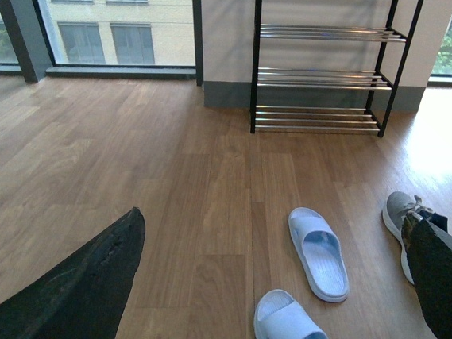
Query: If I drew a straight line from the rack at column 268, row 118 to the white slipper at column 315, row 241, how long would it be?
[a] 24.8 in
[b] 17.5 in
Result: [a]
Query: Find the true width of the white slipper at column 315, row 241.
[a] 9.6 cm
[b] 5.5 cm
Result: [a]
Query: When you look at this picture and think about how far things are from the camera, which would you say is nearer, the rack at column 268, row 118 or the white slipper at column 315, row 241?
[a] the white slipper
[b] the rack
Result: [a]
